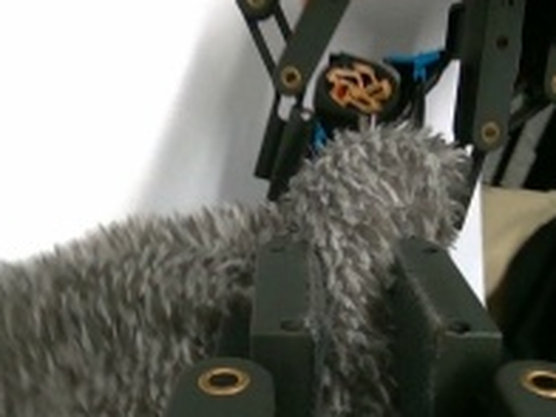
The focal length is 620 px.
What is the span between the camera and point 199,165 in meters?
0.218

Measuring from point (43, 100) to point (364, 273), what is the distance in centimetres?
16.6

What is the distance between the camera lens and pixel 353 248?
0.096 m

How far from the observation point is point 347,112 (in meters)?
0.178

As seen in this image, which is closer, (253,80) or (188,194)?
(188,194)

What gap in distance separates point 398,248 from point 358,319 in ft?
0.044

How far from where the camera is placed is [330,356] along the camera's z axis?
88mm

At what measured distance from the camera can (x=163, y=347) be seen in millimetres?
97

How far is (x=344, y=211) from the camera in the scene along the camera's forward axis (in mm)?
101

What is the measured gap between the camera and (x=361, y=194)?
0.340 ft

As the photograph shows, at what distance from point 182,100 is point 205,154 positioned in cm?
2.6

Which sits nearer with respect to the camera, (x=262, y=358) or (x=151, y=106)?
(x=262, y=358)

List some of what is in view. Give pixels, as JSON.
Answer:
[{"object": "cloth", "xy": [46, 356]}]

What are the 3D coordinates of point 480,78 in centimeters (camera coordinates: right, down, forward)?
(5.5, -3.5, 16.9)

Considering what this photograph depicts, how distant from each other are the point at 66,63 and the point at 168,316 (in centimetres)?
16.4

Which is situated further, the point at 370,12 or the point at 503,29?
the point at 370,12

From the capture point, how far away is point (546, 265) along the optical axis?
336mm

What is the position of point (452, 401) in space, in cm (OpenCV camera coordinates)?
(2.1, 2.4, 7.4)
